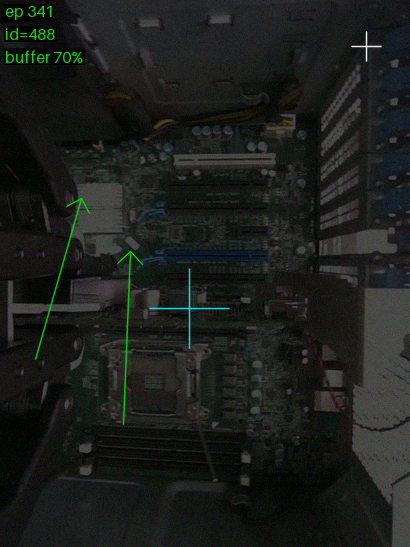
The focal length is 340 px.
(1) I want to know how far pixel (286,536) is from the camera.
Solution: Maybe 24.6 cm.
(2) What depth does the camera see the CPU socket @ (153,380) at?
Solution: Roughly 30.4 cm.
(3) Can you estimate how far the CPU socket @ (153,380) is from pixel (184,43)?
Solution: About 25.9 cm apart.
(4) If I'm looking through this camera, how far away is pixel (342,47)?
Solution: Somewhere near 19.8 cm.
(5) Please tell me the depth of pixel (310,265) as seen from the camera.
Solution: Estimated at 29.4 cm.
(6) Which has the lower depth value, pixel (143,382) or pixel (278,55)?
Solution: Pixel (278,55) is closer to the camera.
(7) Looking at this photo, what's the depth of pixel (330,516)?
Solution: Roughly 23.1 cm from the viewpoint.
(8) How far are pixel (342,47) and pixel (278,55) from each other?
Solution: They're about 3.7 cm apart.
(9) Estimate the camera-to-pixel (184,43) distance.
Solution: I'd say 19.7 cm.
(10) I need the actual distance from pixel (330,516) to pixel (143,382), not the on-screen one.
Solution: Somewhere around 17.5 cm.
